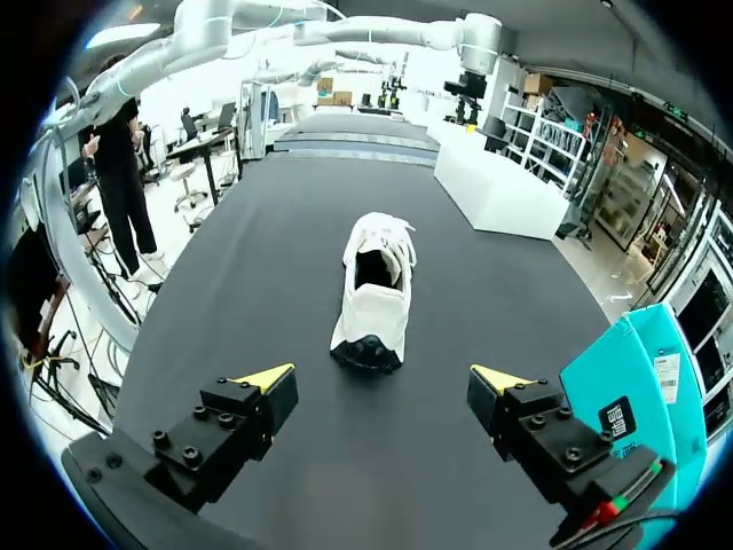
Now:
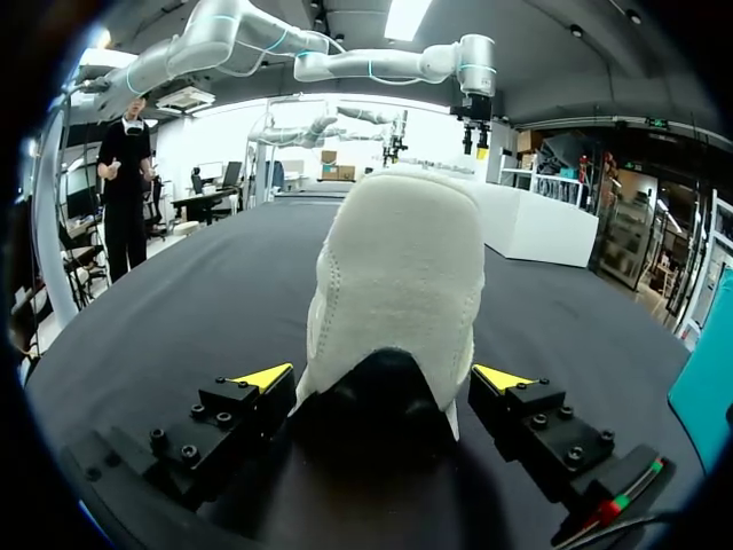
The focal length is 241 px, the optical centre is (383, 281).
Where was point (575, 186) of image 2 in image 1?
[578, 139]
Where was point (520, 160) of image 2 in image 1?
[526, 100]
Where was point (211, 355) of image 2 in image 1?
[284, 323]
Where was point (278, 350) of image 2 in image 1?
[321, 315]
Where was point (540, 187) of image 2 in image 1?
[542, 131]
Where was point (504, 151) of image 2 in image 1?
[510, 88]
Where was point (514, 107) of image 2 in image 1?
[527, 48]
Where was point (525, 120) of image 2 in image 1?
[536, 63]
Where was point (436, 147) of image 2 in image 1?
[439, 76]
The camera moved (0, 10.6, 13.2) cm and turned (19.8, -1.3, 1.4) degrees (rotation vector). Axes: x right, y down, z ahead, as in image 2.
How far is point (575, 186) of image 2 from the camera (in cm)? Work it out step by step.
In image 1: (578, 139)
Lens distortion: too large to triangulate
Depth ≈ 228.5 cm
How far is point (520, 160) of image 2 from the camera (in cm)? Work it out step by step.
In image 1: (526, 100)
Lens distortion: too large to triangulate
Depth ≈ 389.7 cm
